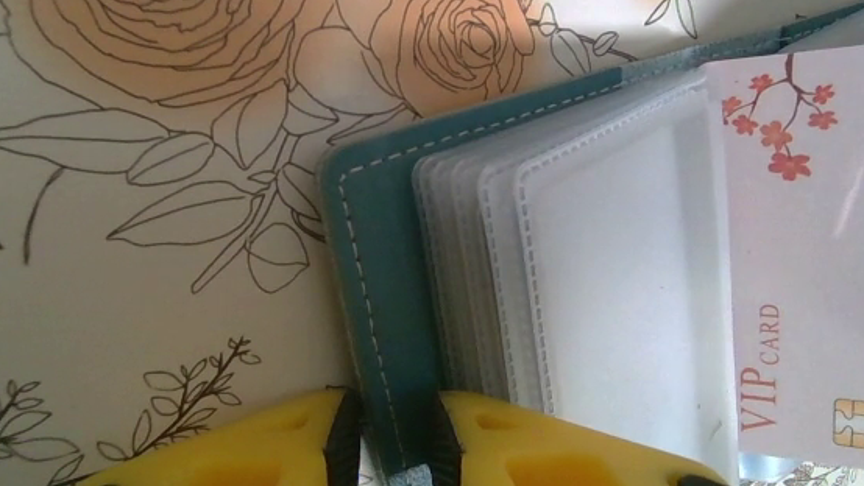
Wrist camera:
Input: Should the hand be moved left or right to match up with the pale plastic VIP card @ (803, 254)?
Output: right
Input: How far forward along the gripper's axis does the pale plastic VIP card @ (803, 254) sit relative to the gripper's fingertips? In m, please. Leave out the unit.
Output: 0.024
